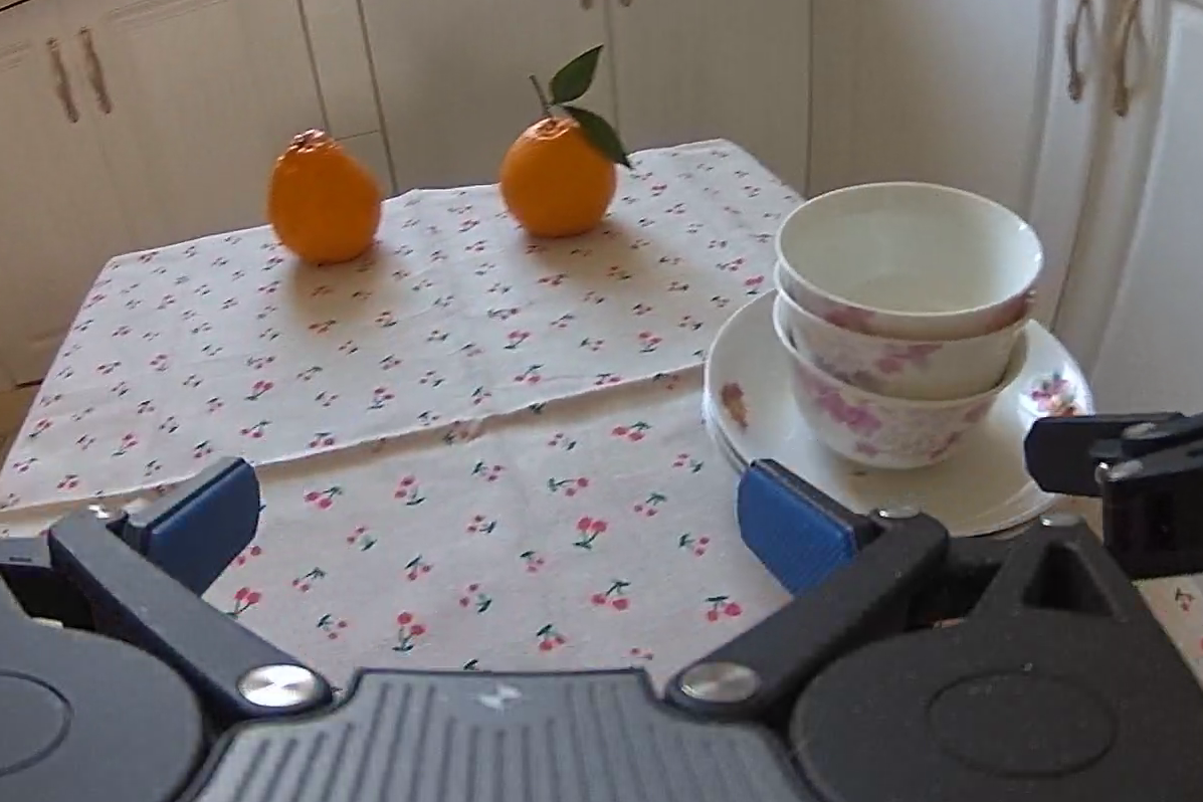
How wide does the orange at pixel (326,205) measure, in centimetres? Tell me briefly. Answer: For the orange at pixel (326,205), the width is 8.7cm.
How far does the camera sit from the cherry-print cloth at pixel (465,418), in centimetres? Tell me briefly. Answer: From where the picture was taken, the cherry-print cloth at pixel (465,418) is about 37.4cm away.
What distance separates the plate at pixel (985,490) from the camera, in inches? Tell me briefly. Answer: The distance from the camera to the plate at pixel (985,490) is 10.3in.
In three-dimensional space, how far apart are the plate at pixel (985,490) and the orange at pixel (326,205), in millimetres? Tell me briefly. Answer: The straight-line distance between the plate at pixel (985,490) and the orange at pixel (326,205) is 426mm.
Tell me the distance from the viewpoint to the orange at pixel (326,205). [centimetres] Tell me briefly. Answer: From the viewpoint of this photo, the orange at pixel (326,205) is 49.9cm away.
